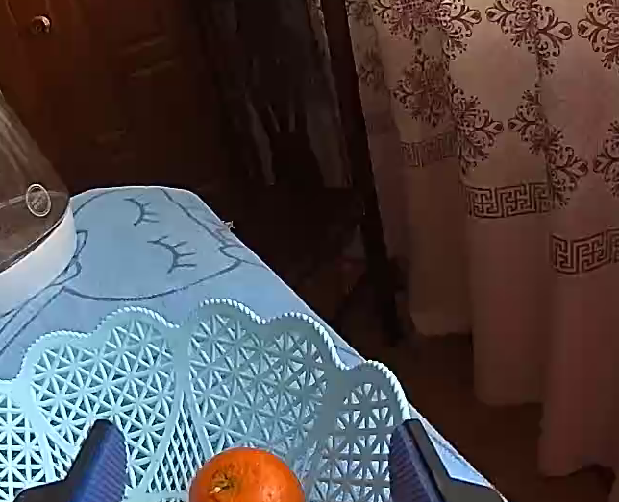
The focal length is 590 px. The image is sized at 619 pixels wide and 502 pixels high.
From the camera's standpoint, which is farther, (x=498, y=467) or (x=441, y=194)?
(x=441, y=194)

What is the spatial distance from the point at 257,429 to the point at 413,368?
997 millimetres

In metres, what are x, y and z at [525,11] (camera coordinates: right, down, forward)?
(0.293, -0.322, 0.710)

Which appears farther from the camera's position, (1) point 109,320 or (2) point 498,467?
(2) point 498,467

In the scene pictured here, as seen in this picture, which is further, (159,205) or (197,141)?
(197,141)

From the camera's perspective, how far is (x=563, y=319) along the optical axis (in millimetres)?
737

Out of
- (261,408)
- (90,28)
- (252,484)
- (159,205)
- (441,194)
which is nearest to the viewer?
(252,484)

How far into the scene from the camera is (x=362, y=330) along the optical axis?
1315 mm

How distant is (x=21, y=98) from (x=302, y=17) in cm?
112.8

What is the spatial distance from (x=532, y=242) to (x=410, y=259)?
0.363 m

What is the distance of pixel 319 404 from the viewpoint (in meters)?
0.204

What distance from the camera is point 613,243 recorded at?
66.9cm

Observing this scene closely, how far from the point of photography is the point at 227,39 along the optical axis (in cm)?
122.7

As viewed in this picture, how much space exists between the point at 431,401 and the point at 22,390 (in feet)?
3.139

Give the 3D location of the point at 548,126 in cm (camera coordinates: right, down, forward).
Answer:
(27.6, -14.5, 63.2)

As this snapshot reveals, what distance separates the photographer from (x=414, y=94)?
3.375 feet

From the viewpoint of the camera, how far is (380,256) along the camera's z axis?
125.7cm

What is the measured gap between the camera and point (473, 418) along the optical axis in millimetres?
1023

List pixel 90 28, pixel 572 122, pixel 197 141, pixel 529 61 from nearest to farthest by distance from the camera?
pixel 572 122
pixel 529 61
pixel 90 28
pixel 197 141

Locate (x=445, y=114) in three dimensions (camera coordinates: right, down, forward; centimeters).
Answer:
(24.6, -24.5, 102.7)

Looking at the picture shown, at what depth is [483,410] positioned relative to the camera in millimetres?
1031

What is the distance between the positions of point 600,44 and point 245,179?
1018 millimetres

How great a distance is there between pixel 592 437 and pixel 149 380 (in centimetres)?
80.3
